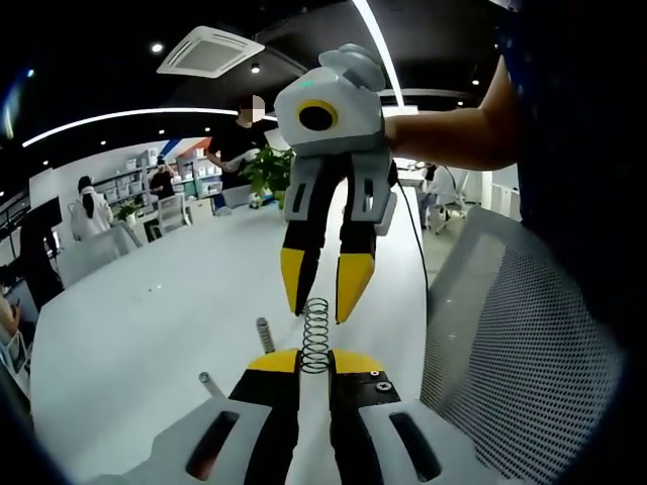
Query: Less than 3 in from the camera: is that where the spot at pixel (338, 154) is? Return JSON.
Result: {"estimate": false}
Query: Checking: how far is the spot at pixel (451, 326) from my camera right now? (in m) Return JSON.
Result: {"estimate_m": 0.230}
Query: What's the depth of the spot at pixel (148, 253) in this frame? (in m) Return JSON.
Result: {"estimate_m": 0.716}
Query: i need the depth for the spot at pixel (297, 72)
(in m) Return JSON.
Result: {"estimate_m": 3.013}
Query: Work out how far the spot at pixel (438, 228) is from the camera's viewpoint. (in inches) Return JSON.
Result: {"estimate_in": 118.7}
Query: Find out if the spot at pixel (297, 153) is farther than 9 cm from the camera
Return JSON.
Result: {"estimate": true}
